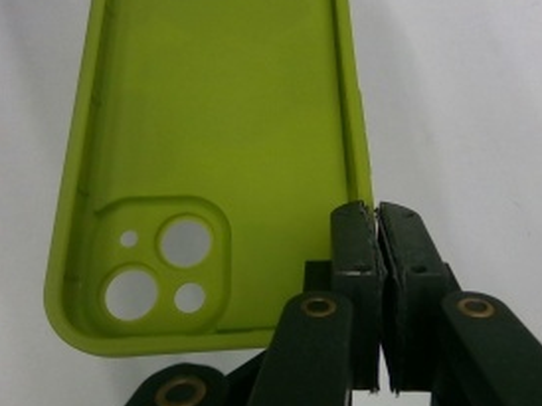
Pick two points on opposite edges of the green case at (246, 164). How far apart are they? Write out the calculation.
True size ≈ 6.4 cm
Edges: (66, 164), (368, 164)
Size in pixels = 368 - 66 = 302 px
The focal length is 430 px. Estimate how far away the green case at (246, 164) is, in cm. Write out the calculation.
Depth = focal length · true size / size in pixels = 430 · 6.4 / 302 = 9.1 cm
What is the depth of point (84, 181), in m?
0.091
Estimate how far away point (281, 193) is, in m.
0.099
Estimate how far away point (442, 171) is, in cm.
21.3
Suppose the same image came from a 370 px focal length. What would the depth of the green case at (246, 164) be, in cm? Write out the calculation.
Depth = focal length · true size / size in pixels = 370 · 6.4 / 302 = 7.8 cm
